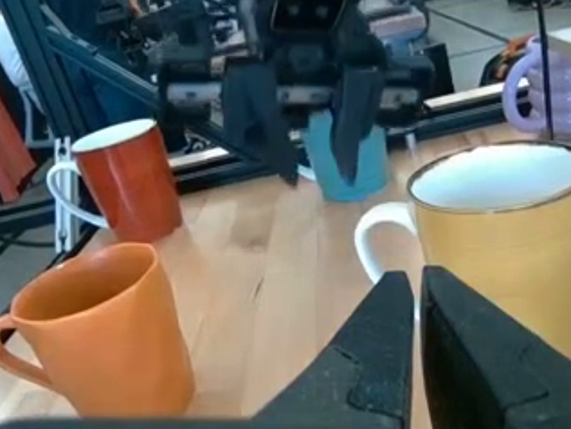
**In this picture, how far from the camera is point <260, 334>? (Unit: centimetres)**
44.2

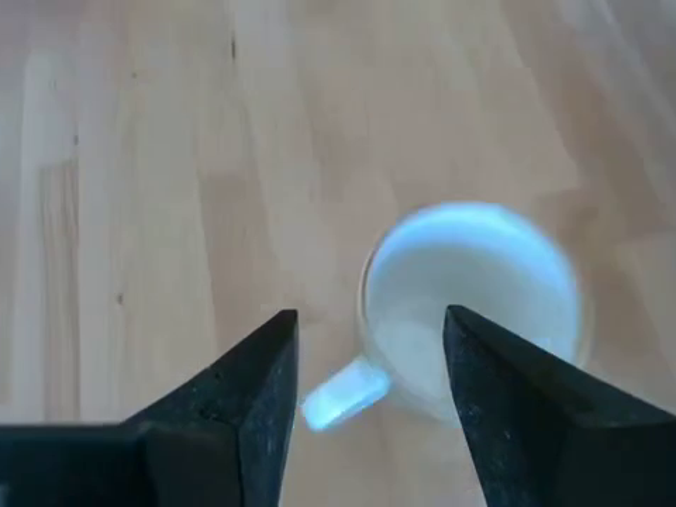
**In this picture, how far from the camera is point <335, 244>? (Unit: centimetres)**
33.1

